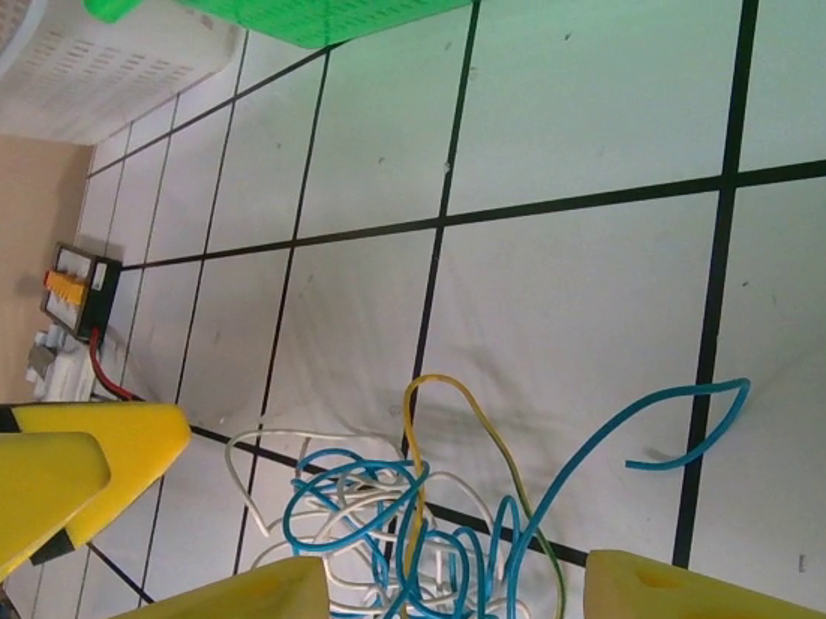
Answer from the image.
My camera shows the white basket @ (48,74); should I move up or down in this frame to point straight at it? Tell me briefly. Up from the camera's view.
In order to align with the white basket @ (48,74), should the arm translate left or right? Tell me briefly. Left, judging by the image.
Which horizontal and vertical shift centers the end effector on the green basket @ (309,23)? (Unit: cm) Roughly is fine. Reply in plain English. Needs 6 centimetres to the left and 9 centimetres up to point at the green basket @ (309,23).
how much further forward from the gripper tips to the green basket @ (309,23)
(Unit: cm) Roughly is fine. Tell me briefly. 22 centimetres ahead.
